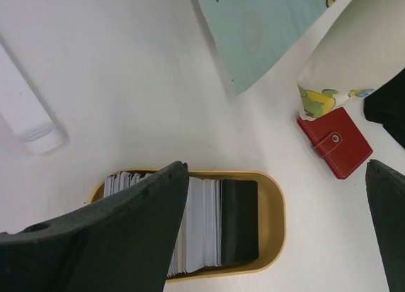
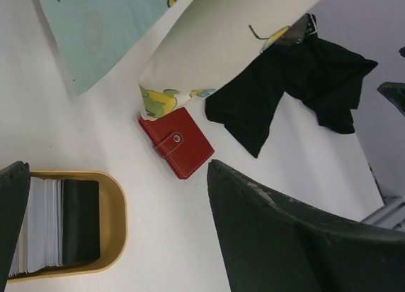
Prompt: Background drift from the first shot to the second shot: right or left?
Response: left

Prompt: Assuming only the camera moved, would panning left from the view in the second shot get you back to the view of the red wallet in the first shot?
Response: yes

